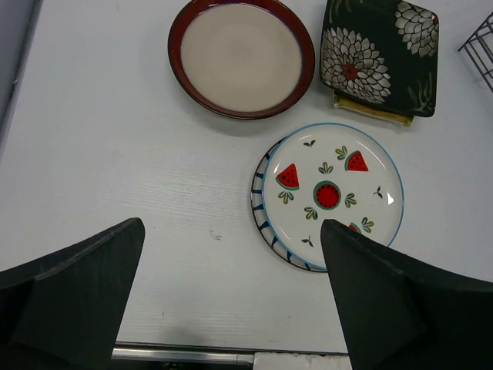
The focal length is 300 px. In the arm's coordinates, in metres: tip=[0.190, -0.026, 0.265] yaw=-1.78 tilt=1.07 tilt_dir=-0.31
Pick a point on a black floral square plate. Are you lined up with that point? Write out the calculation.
Black floral square plate: at (379, 53)
Spot straight below the gripper: (205, 236)
Gap right in the image ~ 0.253 m
Gap up in the image ~ 0.274 m
Image right, in the arm's axes = (cos(yaw), sin(yaw)) = (cos(-1.78), sin(-1.78)) = (-0.208, -0.978)
Image up, in the arm's axes = (-sin(yaw), cos(yaw)) = (0.978, -0.208)
Move = gap right * image right + gap up * image up = 0.253 * (-0.208, -0.978) + 0.274 * (0.978, -0.208) = (0.215, -0.304) m
Target = tip + move = (0.190, -0.026) + (0.215, -0.304) = (0.405, -0.330) m
Length of the move = sqrt(0.215**2 + (-0.304)**2) = 0.372 m
Lined up (within 0.02 m)? 0.372 >= 0.02, so no
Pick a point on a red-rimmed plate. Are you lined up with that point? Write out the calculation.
Red-rimmed plate: at (242, 54)
Spot straight below the gripper: (205, 236)
Gap right in the image ~ 0.043 m
Gap up in the image ~ 0.254 m
Image right, in the arm's axes = (cos(yaw), sin(yaw)) = (cos(-1.78), sin(-1.78)) = (-0.208, -0.978)
Image up, in the arm's axes = (-sin(yaw), cos(yaw)) = (0.978, -0.208)
Move = gap right * image right + gap up * image up = 0.043 * (-0.208, -0.978) + 0.254 * (0.978, -0.208) = (0.239, -0.095) m
Target = tip + move = (0.190, -0.026) + (0.239, -0.095) = (0.429, -0.121) m
Length of the move = sqrt(0.239**2 + (-0.095)**2) = 0.257 m
Lined up (within 0.02 m)? 0.257 >= 0.02, so no
